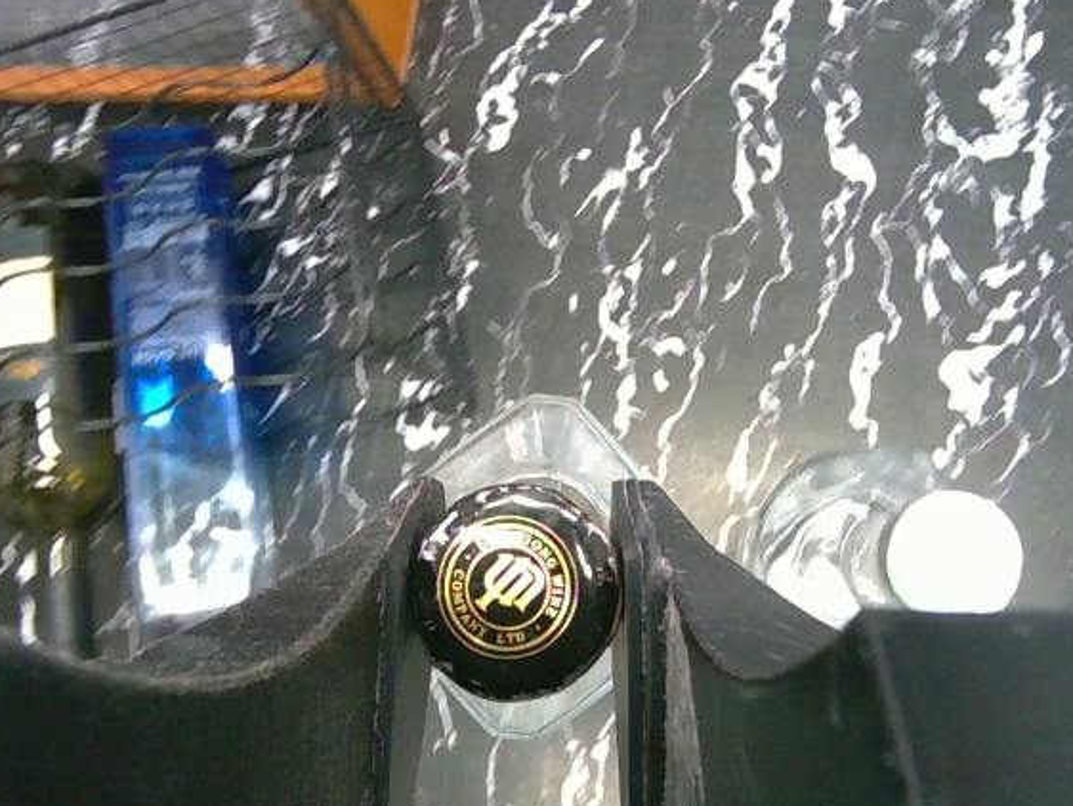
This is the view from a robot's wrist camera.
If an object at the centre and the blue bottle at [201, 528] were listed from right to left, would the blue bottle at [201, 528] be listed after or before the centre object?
After.
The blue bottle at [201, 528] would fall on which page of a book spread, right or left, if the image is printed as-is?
Left.
